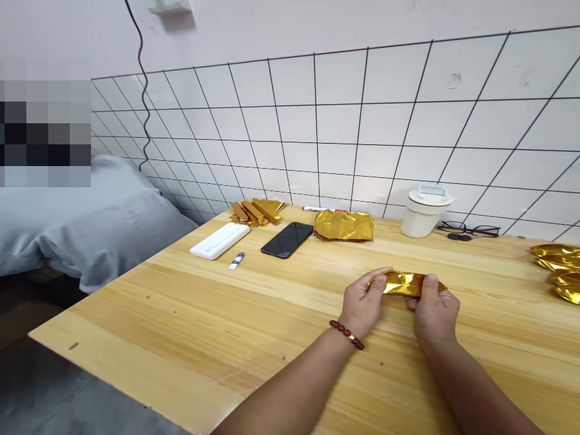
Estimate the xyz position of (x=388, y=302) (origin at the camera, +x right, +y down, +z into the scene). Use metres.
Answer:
(0.181, 0.207, 0.353)

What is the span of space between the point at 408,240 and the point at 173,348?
54.1 cm

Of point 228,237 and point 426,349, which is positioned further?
point 228,237

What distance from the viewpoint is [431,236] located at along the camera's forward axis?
0.497 meters

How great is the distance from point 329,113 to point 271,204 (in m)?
0.390

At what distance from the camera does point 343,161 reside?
52.6 cm

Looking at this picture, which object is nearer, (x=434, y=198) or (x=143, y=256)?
(x=434, y=198)

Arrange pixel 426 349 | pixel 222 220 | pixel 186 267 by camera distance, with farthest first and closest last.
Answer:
pixel 222 220 > pixel 186 267 > pixel 426 349

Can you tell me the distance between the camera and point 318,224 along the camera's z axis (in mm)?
567

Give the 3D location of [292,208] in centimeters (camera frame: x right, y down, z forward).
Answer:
(1.2, -3.6, 68.4)

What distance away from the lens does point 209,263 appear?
499mm

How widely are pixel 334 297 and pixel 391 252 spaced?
201mm

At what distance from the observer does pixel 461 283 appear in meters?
0.368

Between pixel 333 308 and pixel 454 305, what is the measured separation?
0.188 metres

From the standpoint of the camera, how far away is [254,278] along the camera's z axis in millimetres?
440

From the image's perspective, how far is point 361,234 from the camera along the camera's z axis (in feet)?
1.671

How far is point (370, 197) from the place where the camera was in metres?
0.558

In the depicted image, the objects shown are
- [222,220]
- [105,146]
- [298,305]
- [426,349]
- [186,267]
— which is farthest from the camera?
[105,146]

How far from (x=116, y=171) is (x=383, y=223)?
77.2cm

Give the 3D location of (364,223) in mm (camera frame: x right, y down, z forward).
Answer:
(204, 22, 551)

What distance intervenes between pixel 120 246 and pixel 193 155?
42.6 cm

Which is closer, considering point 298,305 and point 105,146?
point 298,305

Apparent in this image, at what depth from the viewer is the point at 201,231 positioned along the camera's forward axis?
0.623 m
